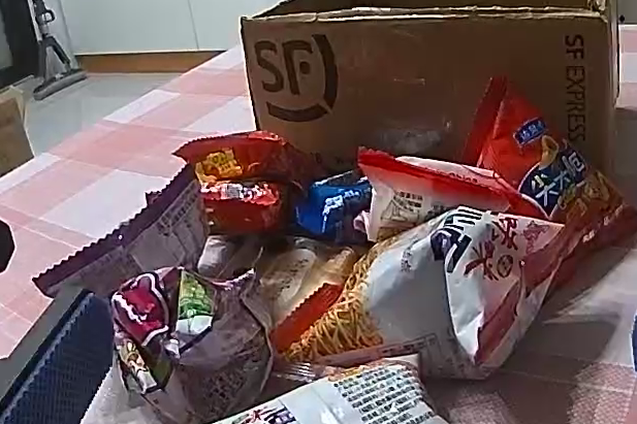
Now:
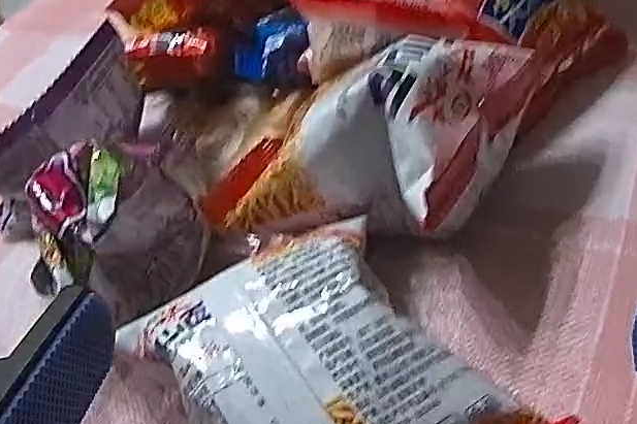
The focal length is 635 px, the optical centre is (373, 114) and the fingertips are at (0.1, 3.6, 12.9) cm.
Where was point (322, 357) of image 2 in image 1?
out of view
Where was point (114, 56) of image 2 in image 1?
[192, 196]
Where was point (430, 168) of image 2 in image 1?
[480, 314]
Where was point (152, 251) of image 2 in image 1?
[222, 370]
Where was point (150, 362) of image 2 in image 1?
out of view
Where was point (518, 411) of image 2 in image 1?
out of view
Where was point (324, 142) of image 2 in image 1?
[389, 289]
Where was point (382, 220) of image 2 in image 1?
[430, 359]
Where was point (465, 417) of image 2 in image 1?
out of view
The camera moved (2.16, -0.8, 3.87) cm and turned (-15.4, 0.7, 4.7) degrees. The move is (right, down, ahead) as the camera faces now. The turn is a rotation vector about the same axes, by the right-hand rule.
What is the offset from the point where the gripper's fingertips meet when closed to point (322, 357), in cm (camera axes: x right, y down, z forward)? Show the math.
Same point in image 1: out of view, so can't triangulate
Depth by eye ~ 14.3 cm
Right of the camera ~ -1.2 cm
Down from the camera ~ 5.8 cm
From the fingertips = (right, down, depth) - fingertips = (-1.2, 5.8, 14.3) - (0.1, 3.6, 12.9) = (-1.3, 2.2, 1.4) cm
Would closing now pinch that exact spot? no
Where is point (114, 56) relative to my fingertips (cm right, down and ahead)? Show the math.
Same point in image 1: (192, 196)
Lens distortion: too large to triangulate
Depth by eye ~ 25.1 cm
Right of the camera ~ -10.9 cm
Down from the camera ~ -2.4 cm
From the fingertips = (right, down, depth) - fingertips = (-10.9, -2.4, 25.1) - (0.1, 3.6, 12.9) = (-11.0, -6.0, 12.2) cm
Would closing now pinch that exact spot? no
